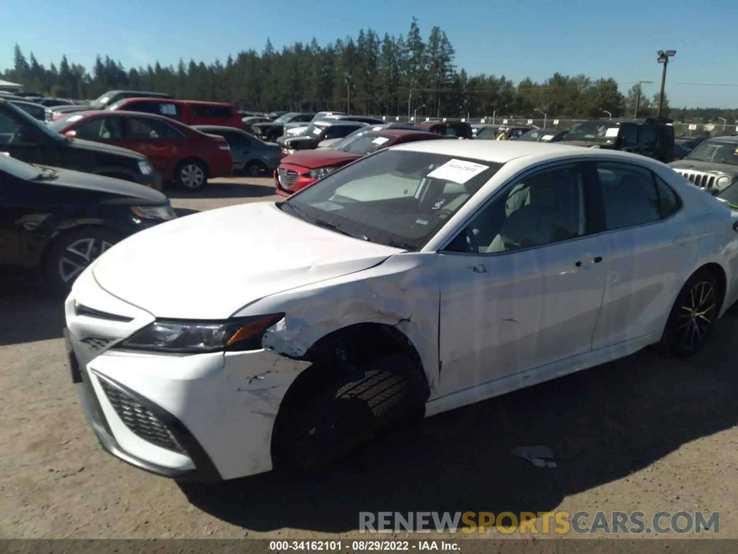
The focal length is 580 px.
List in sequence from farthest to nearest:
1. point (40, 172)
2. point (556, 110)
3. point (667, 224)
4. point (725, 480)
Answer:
point (556, 110)
point (40, 172)
point (667, 224)
point (725, 480)

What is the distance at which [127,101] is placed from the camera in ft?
55.1

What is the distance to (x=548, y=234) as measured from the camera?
3.47 meters

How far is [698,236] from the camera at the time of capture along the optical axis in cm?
423

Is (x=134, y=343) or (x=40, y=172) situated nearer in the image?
(x=134, y=343)

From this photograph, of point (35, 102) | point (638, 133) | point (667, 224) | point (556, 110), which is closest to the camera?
point (667, 224)

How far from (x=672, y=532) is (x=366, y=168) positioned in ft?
9.36

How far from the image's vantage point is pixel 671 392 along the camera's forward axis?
159 inches

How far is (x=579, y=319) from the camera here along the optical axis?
3549mm

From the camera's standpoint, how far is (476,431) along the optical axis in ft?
11.1

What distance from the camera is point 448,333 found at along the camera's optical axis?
2.98 metres

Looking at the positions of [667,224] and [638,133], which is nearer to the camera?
[667,224]

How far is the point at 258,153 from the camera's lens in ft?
53.5

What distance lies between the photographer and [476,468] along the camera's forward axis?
10.0 ft

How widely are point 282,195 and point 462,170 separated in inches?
263

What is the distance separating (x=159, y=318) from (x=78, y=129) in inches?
422

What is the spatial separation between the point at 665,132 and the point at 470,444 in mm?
14206

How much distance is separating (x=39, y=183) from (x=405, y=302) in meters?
3.88

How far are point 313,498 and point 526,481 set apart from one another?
3.58 feet

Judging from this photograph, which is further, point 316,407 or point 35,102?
point 35,102

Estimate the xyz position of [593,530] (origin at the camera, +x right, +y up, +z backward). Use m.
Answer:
(1.03, -1.16, -2.68)

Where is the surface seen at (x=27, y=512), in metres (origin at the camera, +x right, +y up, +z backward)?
(-1.52, -1.05, -2.60)

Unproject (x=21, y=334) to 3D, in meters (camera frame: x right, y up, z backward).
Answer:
(-2.65, -0.44, -4.46)
